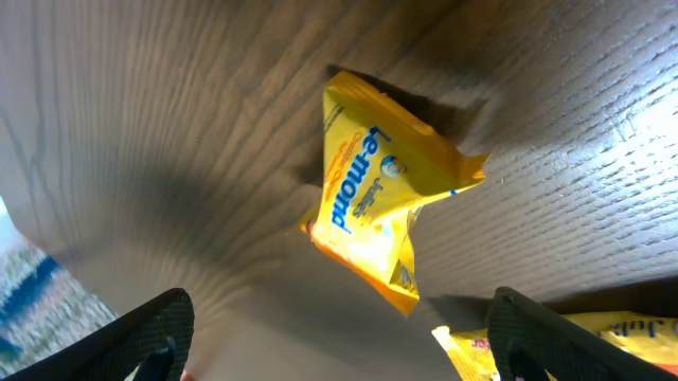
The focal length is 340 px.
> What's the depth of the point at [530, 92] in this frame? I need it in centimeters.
approximately 10.6 cm
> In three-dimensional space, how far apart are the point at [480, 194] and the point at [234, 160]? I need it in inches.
approximately 5.1 in
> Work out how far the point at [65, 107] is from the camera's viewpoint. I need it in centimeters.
approximately 25.0 cm
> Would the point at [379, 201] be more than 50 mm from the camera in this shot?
yes
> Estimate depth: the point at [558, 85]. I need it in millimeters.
approximately 101 mm
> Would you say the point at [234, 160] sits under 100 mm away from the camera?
no
